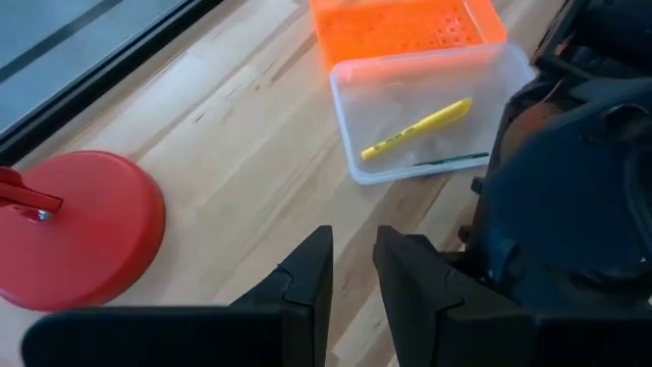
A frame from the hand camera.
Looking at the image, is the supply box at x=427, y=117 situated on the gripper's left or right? right
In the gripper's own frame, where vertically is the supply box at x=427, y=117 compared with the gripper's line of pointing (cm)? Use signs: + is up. 0.3
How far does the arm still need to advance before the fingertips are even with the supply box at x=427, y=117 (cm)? 26.6
